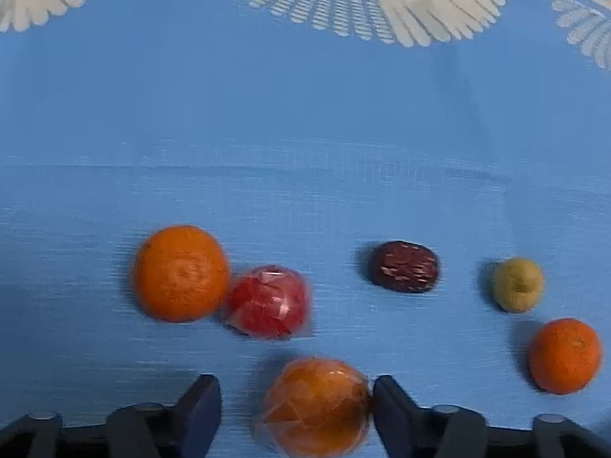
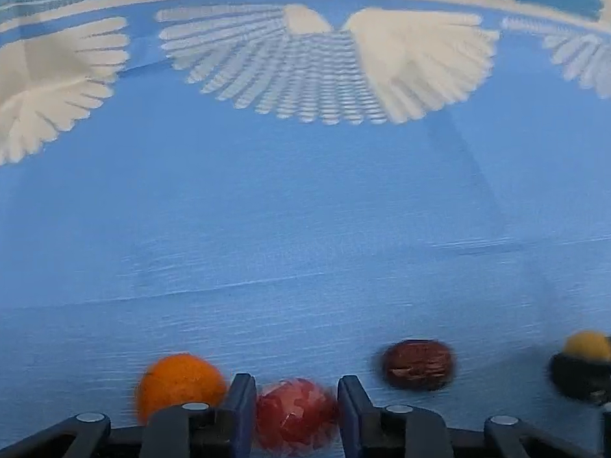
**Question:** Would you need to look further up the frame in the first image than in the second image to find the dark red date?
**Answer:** yes

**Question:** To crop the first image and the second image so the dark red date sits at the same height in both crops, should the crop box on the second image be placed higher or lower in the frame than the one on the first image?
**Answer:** lower

